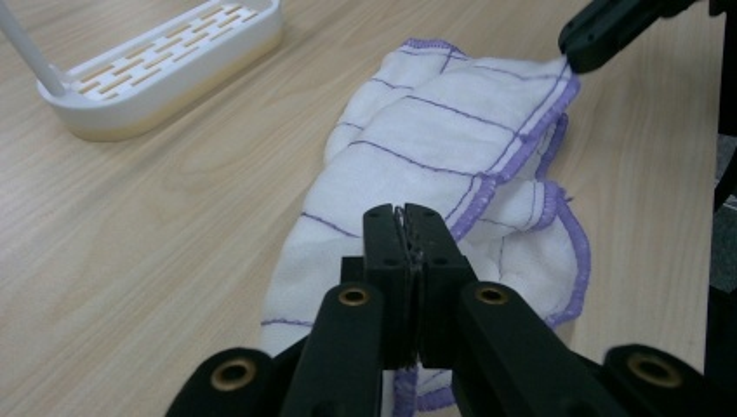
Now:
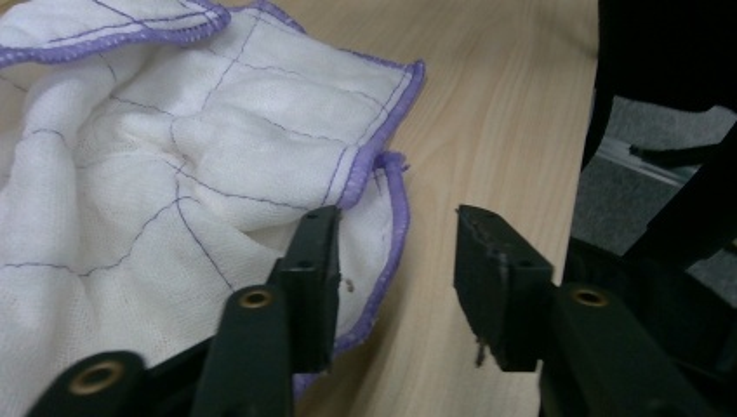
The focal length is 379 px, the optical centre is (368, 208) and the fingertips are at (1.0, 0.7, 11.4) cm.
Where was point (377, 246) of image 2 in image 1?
[565, 257]
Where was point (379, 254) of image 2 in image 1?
[568, 264]
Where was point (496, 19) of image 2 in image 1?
[617, 72]
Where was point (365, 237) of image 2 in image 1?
[553, 249]
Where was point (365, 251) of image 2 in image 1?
[556, 260]
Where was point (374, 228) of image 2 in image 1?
[559, 243]
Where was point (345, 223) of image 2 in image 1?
[533, 238]
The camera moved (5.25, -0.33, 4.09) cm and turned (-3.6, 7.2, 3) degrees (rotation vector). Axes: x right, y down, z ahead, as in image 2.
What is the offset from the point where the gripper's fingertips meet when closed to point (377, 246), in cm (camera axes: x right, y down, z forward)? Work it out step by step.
Match in image 1: (565, 257)
Lens distortion: small
Corrected for the turn = (565, 257) rotated by (3.6, -7.2, -3) degrees = (509, 222)
Parallax in x = 509 − 377 = 132 px
Pixels from centre = 509 − 368 = 141 px
Depth = (focal length × move right − pixels from centre × move ahead) / parallax = (379 × 5.25 − 141 × 4.09) / 132 = (1989.75 − 576.69) / 132 = 1413.06 / 132 = 10.7 cm
Right of the camera = (x − centre x) × depth / focal length = (377 − 368) × 10.7 / 379 = 0.3 cm
Down from the camera = (y − centre y) × depth / focal length = (246 − 208) × 10.7 / 379 = 1.1 cm
From the fingertips = (right, down, depth) − fingertips = (0.3, 1.1, 10.7) − (1.0, 0.7, 11.4) = (-0.7, 0.4, -0.7) cm
Between the fingers? yes
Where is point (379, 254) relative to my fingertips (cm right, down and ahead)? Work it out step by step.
Match in image 1: (568, 264)
Lens distortion: small
Corrected for the turn = (568, 264) rotated by (3.6, -7.2, -3) degrees = (511, 229)
Parallax in x = 511 − 379 = 132 px
Pixels from centre = 511 − 368 = 143 px
Depth = (focal length × move right − pixels from centre × move ahead) / parallax = (379 × 5.25 − 143 × 4.09) / 132 = (1989.75 − 584.87) / 132 = 1404.88 / 132 = 10.6 cm
Right of the camera = (x − centre x) × depth / focal length = (379 − 368) × 10.6 / 379 = 0.3 cm
Down from the camera = (y − centre y) × depth / focal length = (254 − 208) × 10.6 / 379 = 1.3 cm
From the fingertips = (right, down, depth) − fingertips = (0.3, 1.3, 10.6) − (1.0, 0.7, 11.4) = (-0.7, 0.6, -0.8) cm
Between the fingers? yes
